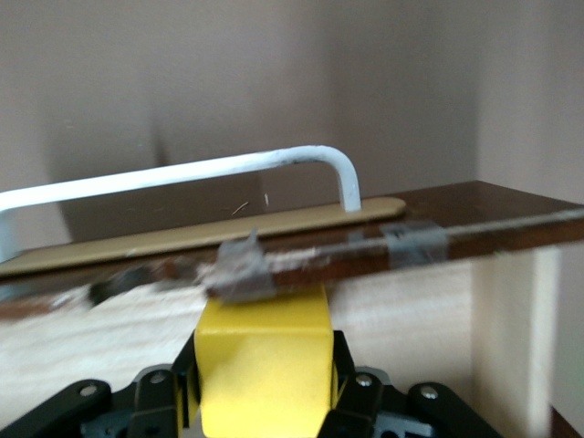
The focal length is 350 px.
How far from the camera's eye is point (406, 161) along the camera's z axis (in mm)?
299

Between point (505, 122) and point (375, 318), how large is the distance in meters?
0.210

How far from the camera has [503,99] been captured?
0.942 ft

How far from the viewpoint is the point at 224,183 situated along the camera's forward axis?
298mm

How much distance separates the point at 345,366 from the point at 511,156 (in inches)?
10.50

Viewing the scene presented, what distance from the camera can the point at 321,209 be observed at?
16.0 centimetres

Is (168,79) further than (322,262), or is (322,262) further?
(168,79)

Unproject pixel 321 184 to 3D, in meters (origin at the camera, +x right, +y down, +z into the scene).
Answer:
(0.023, -0.030, 0.301)

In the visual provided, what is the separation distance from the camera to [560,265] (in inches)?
13.00

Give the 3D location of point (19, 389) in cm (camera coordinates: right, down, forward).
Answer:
(-16.0, 9.9, 20.5)

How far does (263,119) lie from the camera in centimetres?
28.4

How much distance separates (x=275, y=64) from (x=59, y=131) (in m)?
0.180

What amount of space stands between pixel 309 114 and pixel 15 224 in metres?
0.266

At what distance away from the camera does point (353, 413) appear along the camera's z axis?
0.094 meters

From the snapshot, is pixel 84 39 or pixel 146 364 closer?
pixel 146 364

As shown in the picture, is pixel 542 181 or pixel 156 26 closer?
pixel 156 26

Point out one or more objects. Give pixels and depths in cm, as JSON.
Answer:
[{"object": "block", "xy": [265, 365], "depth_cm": 12.5}, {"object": "handle", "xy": [182, 176], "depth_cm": 14.5}]

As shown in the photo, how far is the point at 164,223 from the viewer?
0.305 m
